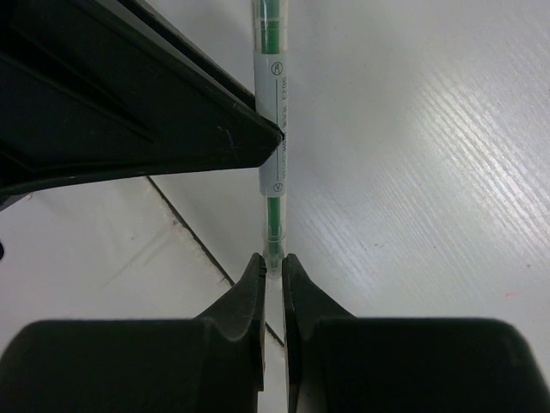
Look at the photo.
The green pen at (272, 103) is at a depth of 3.8 in.
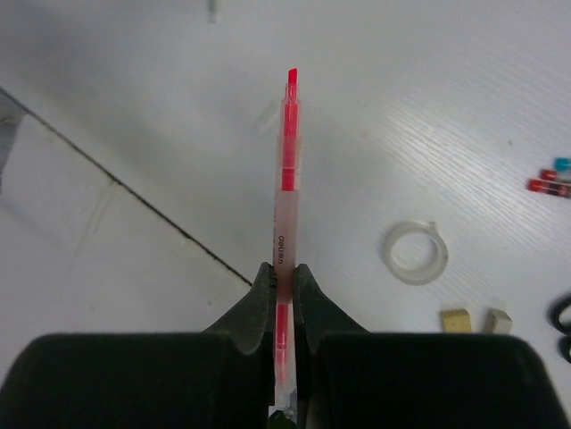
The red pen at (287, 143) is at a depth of 5.2 in.
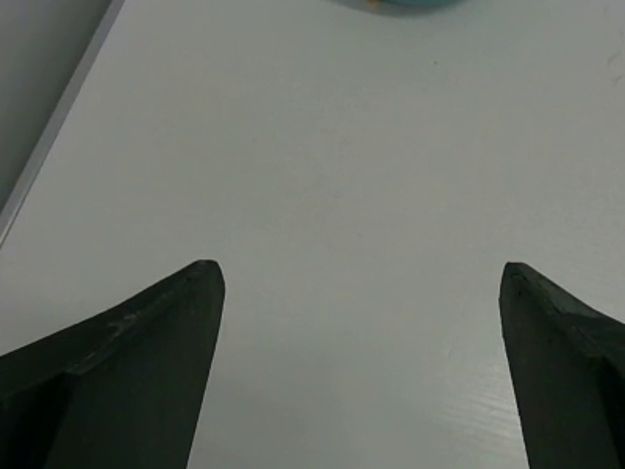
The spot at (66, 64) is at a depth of 20.6 in.
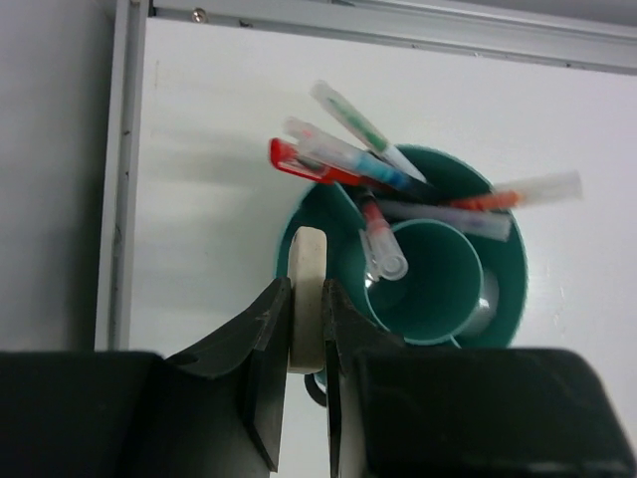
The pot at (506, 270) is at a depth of 9.2 in.
